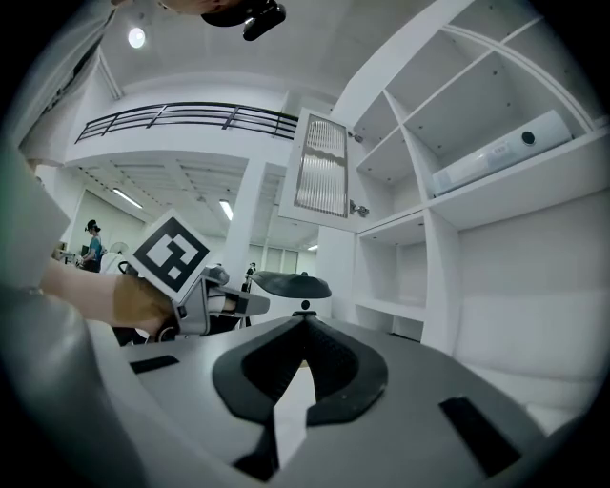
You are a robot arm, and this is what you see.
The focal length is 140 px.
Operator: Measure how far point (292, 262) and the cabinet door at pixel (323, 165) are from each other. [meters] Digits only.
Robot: 4.68
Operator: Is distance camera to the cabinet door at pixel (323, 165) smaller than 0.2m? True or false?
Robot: False
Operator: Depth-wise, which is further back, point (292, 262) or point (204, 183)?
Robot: point (292, 262)
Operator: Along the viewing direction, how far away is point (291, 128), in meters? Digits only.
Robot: 2.09
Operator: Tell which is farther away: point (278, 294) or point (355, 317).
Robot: point (278, 294)
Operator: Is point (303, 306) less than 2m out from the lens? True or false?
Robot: True
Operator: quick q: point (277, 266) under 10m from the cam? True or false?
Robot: True
